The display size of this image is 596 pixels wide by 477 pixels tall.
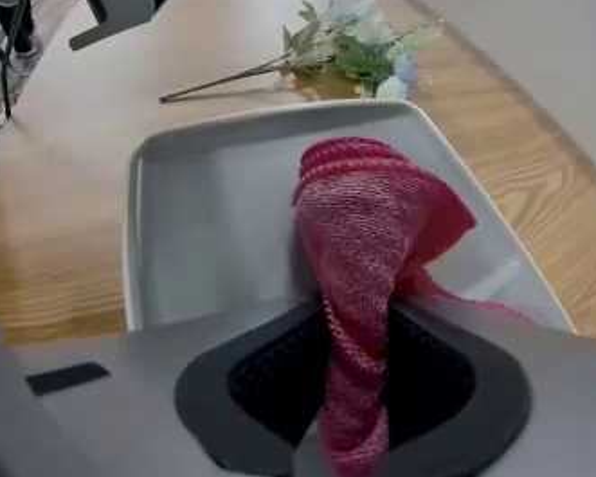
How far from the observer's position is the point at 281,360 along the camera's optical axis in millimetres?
84

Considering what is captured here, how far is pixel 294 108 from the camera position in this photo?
15.9 centimetres

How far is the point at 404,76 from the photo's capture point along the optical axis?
0.242 meters

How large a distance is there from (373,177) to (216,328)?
71 millimetres

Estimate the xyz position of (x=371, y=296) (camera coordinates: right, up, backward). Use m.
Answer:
(0.025, -0.021, -0.095)

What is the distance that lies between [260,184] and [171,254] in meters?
0.056

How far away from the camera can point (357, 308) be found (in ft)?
0.317

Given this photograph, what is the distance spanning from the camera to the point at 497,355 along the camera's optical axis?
5.9cm

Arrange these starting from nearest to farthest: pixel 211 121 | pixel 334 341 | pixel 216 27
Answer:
pixel 334 341 < pixel 211 121 < pixel 216 27

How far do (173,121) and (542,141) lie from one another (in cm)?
50.1

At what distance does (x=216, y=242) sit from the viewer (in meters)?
0.134

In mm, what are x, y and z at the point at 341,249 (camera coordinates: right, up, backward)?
(15, -4, -99)

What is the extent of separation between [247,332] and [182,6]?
0.553 metres

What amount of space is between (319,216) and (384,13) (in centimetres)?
56.5

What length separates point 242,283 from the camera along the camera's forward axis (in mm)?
127

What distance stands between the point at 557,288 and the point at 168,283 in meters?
0.318

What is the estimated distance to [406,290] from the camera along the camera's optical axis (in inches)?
3.99

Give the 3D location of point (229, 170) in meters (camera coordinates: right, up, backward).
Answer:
(-0.039, 0.036, -0.149)

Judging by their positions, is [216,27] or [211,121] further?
[216,27]

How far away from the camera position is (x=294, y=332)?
0.088 metres

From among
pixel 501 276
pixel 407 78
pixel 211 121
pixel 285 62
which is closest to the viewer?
pixel 501 276

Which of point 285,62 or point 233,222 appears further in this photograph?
point 285,62

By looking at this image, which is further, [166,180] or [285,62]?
[285,62]
